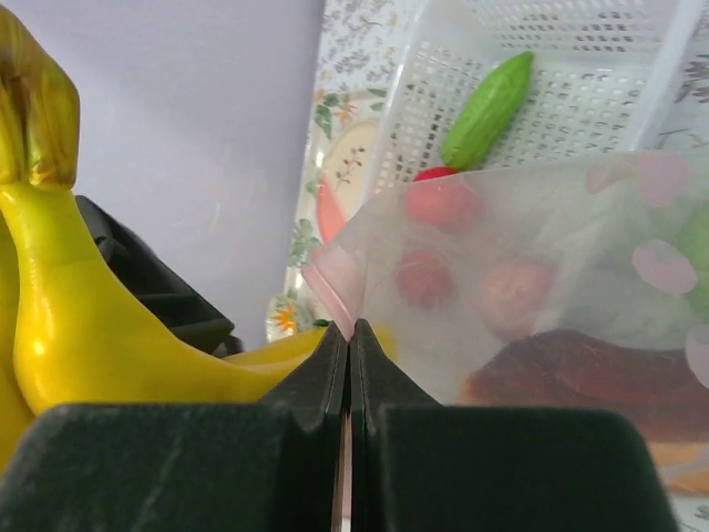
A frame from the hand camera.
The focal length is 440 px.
the surface at (141, 110) camera range:
71 cm
range to the surface at (309, 64):
85 cm
the surface at (481, 79) / the surface at (305, 198) distance:
41 cm
nearer item, the surface at (619, 116) vs the surface at (504, 218):
The surface at (504, 218)
camera depth of the surface at (305, 198):
80 cm
